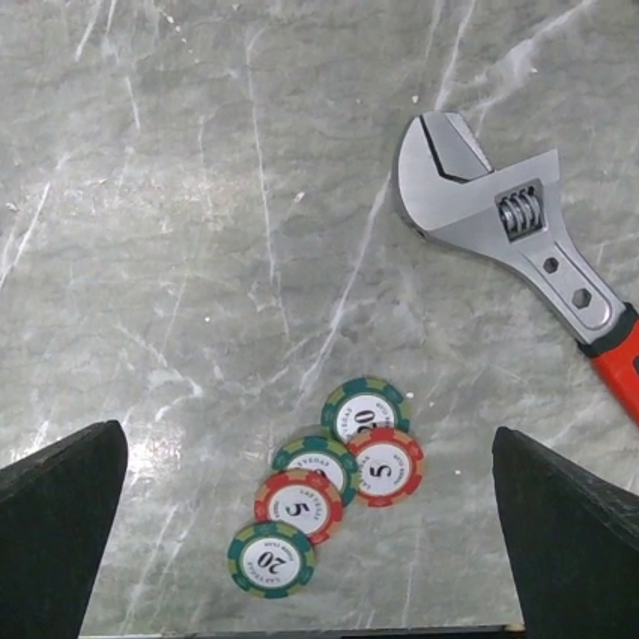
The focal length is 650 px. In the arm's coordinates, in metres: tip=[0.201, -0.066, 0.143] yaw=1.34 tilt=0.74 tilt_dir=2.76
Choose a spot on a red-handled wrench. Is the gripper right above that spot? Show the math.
Red-handled wrench: pixel (481, 209)
Spot straight below the gripper: (274, 356)
Offset right in the image ≈ 0.084 m
Offset up in the image ≈ 0.063 m
Image right, in the arm's axes = (cos(yaw), sin(yaw)) = (cos(1.34), sin(1.34)) = (0.229, 0.973)
Image up, in the arm's axes = (-sin(yaw), cos(yaw)) = (-0.973, 0.229)
Move = offset right * image right + offset up * image up = 0.084 * (0.229, 0.973) + 0.063 * (-0.973, 0.229) = (-0.042, 0.096) m
New position = tip + move = (0.201, -0.066) + (-0.042, 0.096) = (0.159, 0.030) m
Distance to move = sqrt((-0.042)^2 + 0.096^2) = 0.105 m
Lined up (within 0.02 m)? 0.105 >= 0.02, so no
